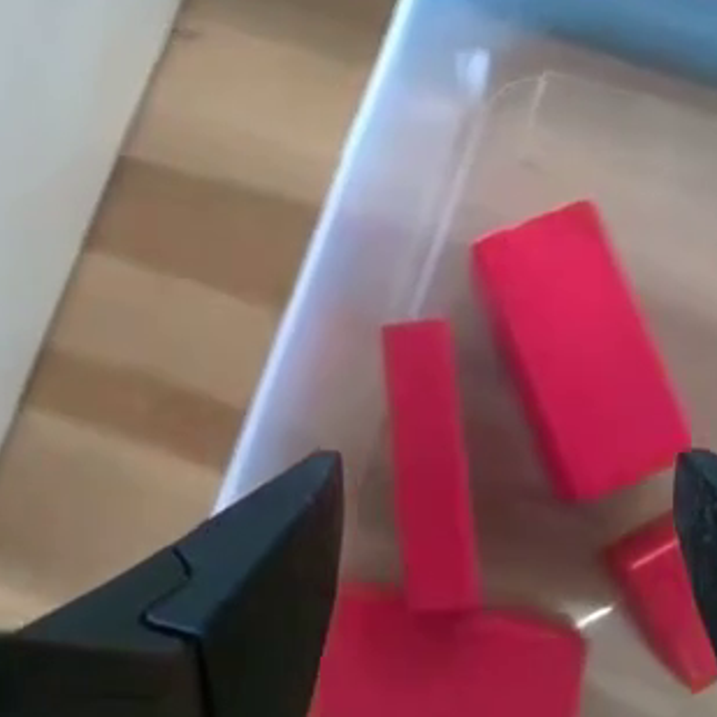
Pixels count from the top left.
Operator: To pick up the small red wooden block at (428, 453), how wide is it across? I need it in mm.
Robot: 16 millimetres
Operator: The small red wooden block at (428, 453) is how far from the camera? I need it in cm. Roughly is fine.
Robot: 16 centimetres
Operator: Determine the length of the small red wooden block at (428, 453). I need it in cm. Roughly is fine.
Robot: 6 centimetres
